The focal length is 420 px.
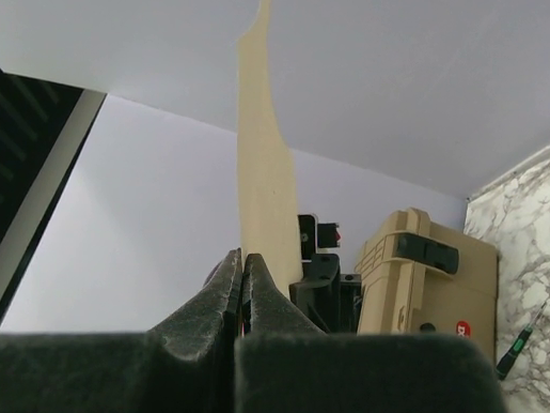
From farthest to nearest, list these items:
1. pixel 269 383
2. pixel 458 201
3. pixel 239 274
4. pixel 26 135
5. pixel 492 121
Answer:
pixel 26 135 → pixel 458 201 → pixel 492 121 → pixel 239 274 → pixel 269 383

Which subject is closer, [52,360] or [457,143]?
[52,360]

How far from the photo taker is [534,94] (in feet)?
2.188

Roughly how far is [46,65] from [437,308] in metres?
1.043

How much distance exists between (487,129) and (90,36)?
81.3cm

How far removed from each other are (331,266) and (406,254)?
1.479ft

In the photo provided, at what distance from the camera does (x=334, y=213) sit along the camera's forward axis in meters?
1.016

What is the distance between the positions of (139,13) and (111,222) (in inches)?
17.91

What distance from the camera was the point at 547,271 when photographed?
2.147 ft

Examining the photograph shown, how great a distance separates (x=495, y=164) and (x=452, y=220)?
0.622 ft

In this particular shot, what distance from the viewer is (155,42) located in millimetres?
816

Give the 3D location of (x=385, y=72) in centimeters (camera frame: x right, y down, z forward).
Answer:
(18.8, -23.0, 71.9)

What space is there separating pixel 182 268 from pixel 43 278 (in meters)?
0.304

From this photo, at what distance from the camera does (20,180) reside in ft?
8.194

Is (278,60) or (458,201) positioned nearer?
(278,60)

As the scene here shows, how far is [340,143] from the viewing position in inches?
38.70

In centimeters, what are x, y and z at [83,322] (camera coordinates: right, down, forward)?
(-41.0, 24.8, 88.3)

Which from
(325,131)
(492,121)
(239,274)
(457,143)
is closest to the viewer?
(239,274)

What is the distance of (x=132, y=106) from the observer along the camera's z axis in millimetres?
1046

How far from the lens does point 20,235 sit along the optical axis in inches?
96.20

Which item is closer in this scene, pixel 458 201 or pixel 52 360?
pixel 52 360

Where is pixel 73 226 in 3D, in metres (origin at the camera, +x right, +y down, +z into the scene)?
(-0.461, 0.045, 0.941)

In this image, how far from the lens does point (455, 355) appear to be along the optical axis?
3.3cm
